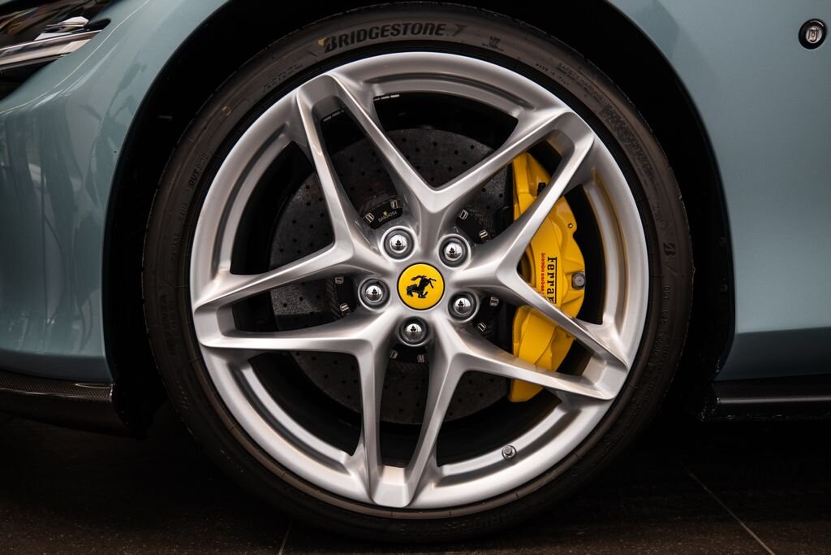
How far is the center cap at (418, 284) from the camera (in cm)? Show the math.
Edge pixels: (397, 286), (444, 286)
Physical size: about 5.8 cm
Apparent size = 444 - 397 = 47 px
Focal length: about 710 px
Depth = focal length * physical size / apparent size = 710 * 5.8 / 47 = 87.6 cm
